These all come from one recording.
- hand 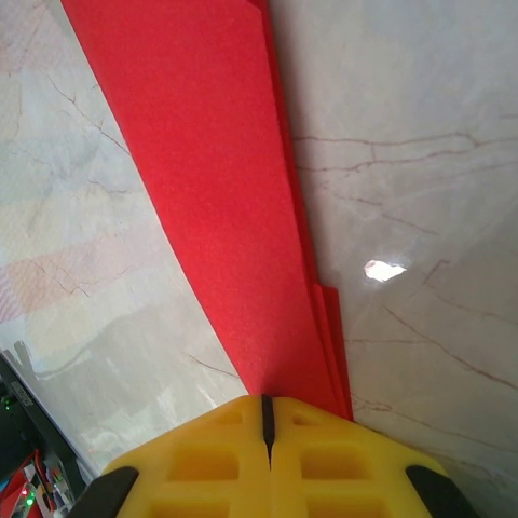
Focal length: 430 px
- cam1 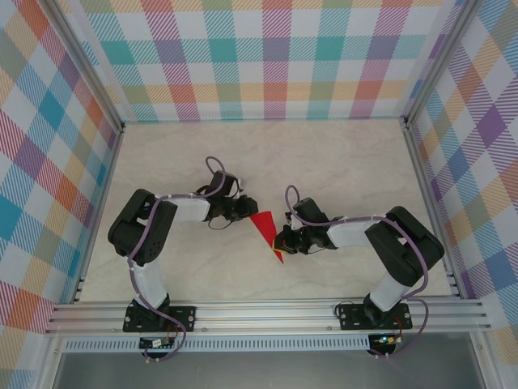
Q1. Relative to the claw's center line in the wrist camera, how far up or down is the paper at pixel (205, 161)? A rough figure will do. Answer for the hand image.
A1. 0.05m up

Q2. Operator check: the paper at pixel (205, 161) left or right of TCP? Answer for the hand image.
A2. left

